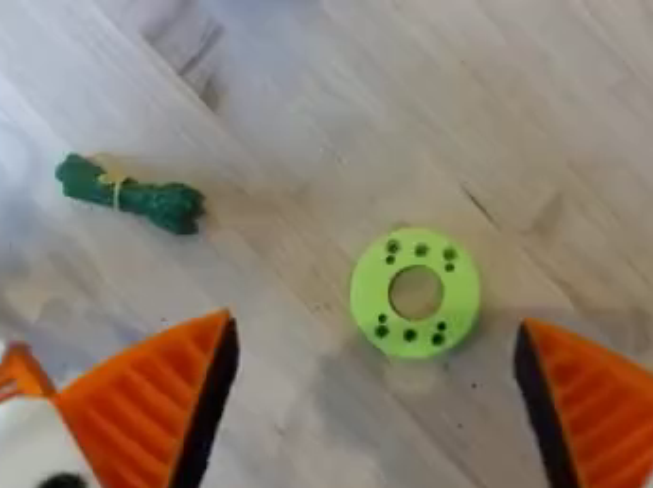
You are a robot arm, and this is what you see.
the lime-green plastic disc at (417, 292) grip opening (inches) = 3.4
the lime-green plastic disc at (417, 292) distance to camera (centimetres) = 48.9
